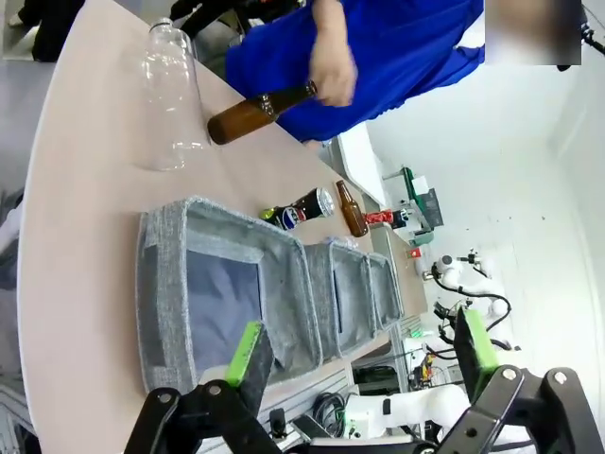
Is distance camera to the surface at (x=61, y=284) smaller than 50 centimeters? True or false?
true
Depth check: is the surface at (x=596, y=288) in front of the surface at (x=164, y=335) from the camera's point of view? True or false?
false
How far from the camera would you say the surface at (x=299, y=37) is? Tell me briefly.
About 65.0 centimeters.
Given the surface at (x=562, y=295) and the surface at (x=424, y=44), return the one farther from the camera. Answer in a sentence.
The surface at (x=562, y=295) is deeper.
